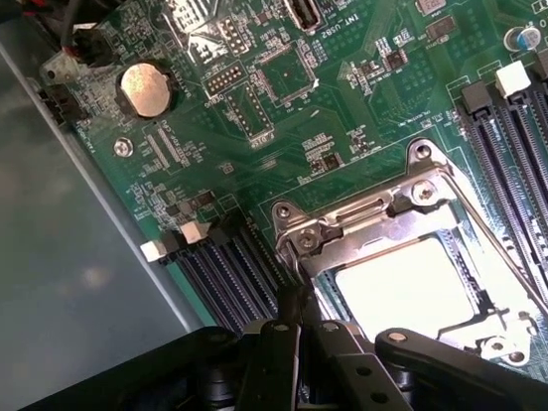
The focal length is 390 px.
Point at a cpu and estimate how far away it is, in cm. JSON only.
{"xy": [407, 285], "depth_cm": 14.7}
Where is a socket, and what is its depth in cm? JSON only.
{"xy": [485, 317], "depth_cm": 14.6}
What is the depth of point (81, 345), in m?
0.128
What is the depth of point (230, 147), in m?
0.151
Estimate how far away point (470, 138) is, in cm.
13.1
